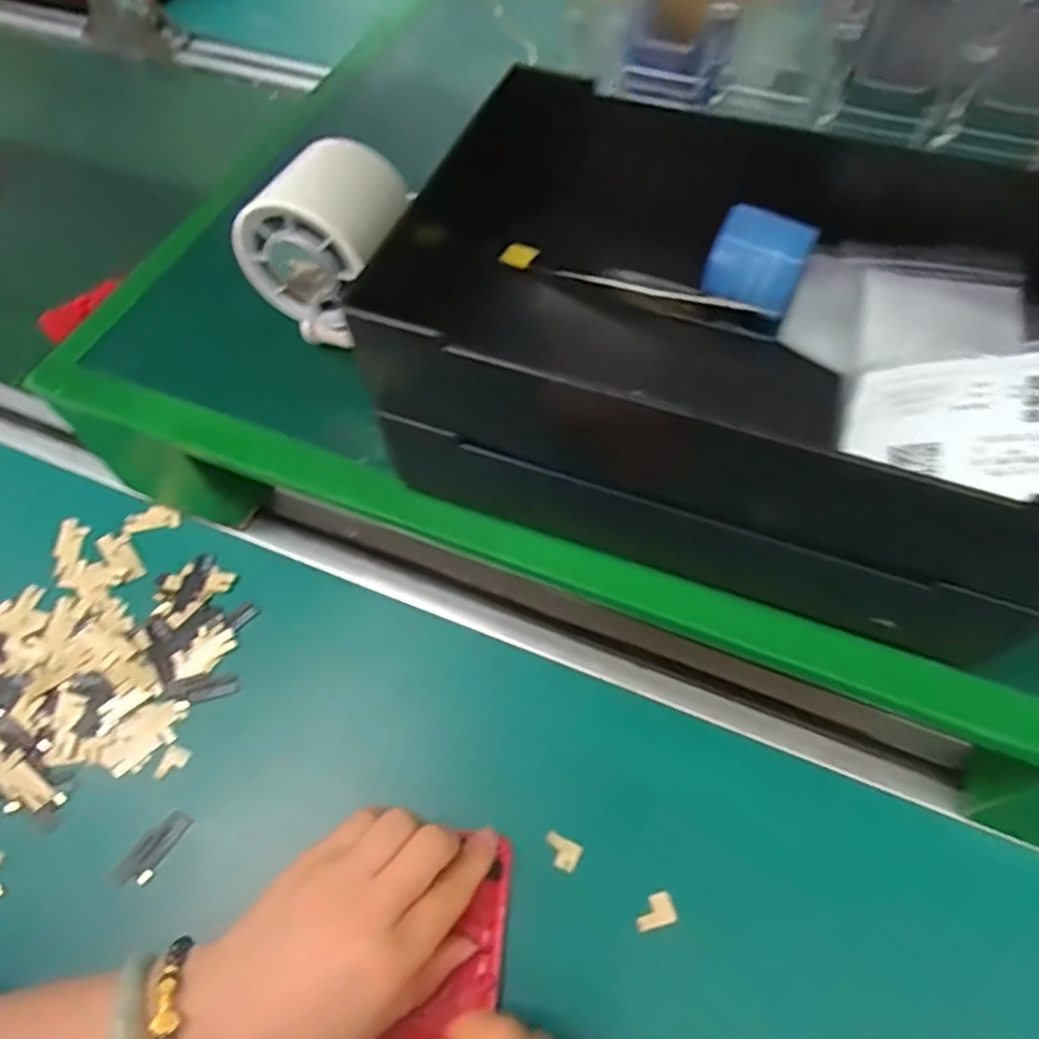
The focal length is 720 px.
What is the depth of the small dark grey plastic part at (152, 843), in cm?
36.5
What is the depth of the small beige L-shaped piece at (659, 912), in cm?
33.9
